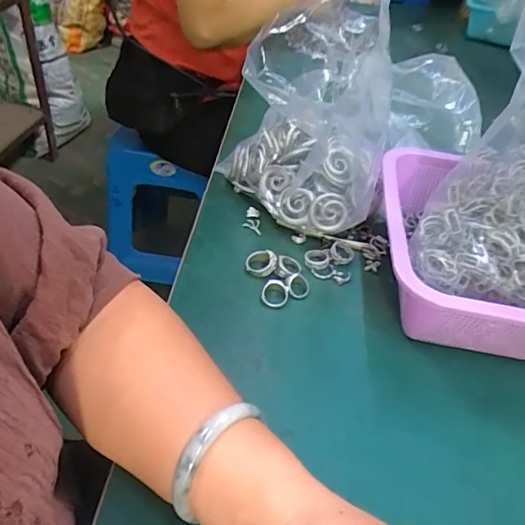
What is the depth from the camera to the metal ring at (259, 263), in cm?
43.3
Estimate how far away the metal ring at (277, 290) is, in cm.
41.3
